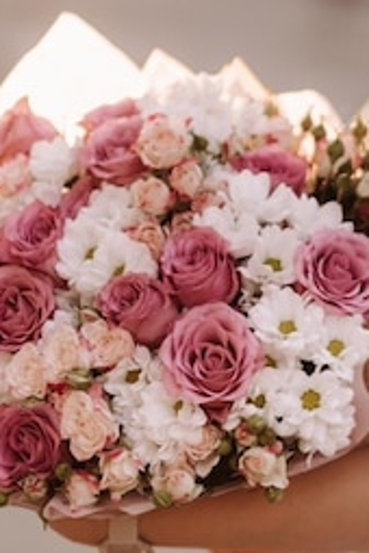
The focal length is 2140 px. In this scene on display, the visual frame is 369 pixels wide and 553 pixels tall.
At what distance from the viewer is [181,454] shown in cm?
195

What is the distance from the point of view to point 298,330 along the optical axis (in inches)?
76.9

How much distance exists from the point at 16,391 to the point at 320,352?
0.29 meters

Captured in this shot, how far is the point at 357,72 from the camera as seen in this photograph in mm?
16872

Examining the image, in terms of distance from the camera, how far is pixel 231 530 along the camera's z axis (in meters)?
2.04

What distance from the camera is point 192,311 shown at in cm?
198

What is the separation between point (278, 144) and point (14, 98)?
308 mm

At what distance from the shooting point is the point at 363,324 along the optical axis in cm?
203

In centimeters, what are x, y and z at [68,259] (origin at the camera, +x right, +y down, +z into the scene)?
(-11, -2, 204)

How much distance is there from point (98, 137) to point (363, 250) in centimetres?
30

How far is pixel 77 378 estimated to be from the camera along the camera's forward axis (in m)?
1.97

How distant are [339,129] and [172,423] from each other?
0.45 metres

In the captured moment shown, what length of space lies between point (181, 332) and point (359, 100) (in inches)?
509

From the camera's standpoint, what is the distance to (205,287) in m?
2.00

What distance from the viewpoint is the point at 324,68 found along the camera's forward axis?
17.2 metres

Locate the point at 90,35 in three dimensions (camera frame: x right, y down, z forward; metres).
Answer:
(-0.10, -0.26, 2.37)

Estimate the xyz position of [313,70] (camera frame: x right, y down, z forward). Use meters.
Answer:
(1.02, -1.63, 17.00)

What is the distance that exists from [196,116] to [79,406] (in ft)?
1.20
